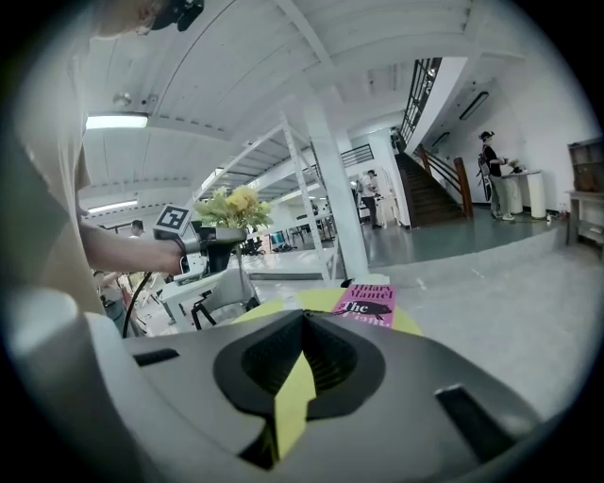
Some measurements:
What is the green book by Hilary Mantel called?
The book is pink, not green, and its title is only partly visible, starting with "The".

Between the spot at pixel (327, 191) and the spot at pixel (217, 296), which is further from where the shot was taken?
The spot at pixel (327, 191).

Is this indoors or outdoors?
Indoors, in a large white room

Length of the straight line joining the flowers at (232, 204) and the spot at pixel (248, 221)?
0.06 metres.

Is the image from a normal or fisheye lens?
Fisheye, with dark corners

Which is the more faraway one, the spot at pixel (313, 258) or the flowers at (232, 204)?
The spot at pixel (313, 258).

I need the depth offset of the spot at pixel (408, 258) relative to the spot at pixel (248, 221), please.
1.17 metres.

